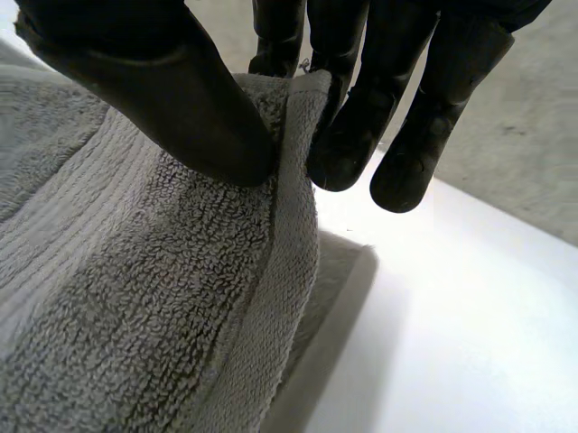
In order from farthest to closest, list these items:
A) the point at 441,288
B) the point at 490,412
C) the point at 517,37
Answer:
1. the point at 517,37
2. the point at 441,288
3. the point at 490,412

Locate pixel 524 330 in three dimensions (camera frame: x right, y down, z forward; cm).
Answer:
(18.4, 9.1, 27.2)

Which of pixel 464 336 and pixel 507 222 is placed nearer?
pixel 464 336

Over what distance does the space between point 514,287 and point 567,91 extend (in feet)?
0.995

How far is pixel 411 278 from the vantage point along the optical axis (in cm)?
28.9

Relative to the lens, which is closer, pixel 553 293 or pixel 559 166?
pixel 553 293

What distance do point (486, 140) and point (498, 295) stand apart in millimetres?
300

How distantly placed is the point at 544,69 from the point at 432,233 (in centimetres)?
29.0

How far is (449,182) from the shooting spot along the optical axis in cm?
56.2

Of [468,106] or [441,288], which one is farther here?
[468,106]

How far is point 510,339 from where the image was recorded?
25.7 cm

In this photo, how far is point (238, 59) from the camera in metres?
0.671

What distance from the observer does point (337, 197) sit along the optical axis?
0.375 metres

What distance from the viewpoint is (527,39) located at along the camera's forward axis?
46.0cm

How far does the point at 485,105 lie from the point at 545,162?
0.114 m

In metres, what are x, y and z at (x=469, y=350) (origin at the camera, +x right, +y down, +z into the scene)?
(0.122, 0.092, 0.235)

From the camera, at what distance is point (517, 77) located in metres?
0.478

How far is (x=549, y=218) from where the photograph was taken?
1.681ft

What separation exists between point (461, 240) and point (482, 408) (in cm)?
22.0

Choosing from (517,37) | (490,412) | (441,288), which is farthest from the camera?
(517,37)

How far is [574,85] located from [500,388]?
17.04 inches

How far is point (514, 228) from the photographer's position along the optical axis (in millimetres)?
479

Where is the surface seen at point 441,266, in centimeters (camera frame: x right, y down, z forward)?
(14.1, 4.8, 32.1)
